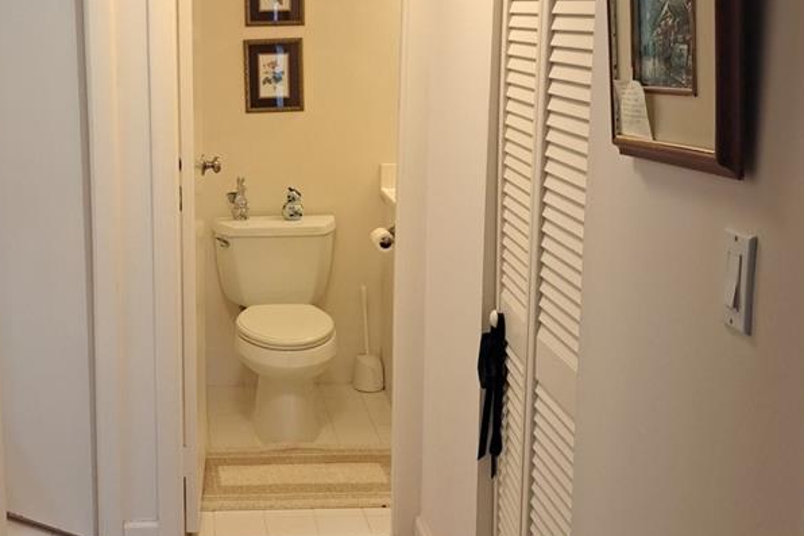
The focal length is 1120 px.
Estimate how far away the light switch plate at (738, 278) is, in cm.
132.1
